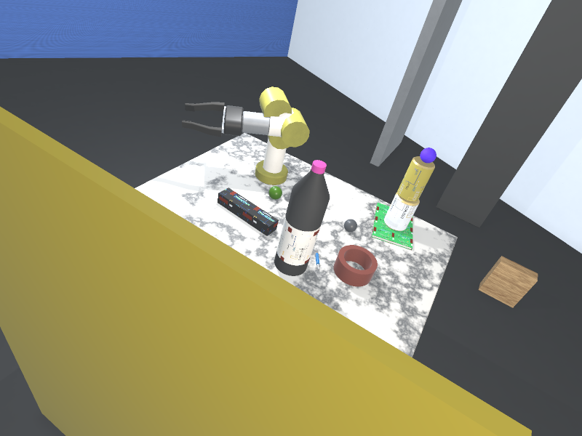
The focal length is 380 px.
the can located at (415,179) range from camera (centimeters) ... 107.8
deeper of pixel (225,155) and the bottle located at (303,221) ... pixel (225,155)
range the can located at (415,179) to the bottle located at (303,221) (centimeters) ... 41.3
